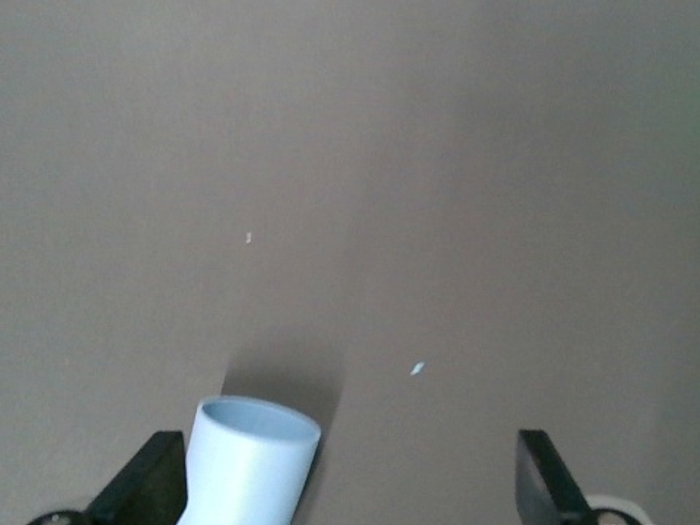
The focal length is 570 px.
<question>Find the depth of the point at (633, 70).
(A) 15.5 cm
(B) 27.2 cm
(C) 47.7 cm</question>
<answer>(C) 47.7 cm</answer>
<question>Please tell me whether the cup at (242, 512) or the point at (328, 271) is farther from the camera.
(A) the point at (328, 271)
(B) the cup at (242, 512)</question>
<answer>(A) the point at (328, 271)</answer>
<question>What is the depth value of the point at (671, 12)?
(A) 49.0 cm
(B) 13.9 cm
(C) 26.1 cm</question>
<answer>(A) 49.0 cm</answer>
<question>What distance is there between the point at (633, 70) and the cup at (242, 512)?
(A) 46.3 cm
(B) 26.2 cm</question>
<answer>(A) 46.3 cm</answer>
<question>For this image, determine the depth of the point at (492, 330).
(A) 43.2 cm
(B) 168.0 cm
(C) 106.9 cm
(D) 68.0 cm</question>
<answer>(A) 43.2 cm</answer>
